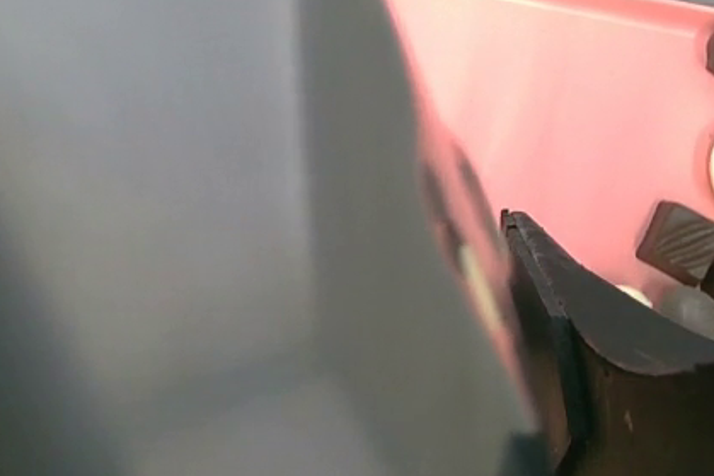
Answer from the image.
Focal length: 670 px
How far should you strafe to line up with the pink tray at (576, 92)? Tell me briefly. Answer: Looks like 64 mm right.
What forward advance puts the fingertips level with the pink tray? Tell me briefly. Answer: Approx. 121 mm.
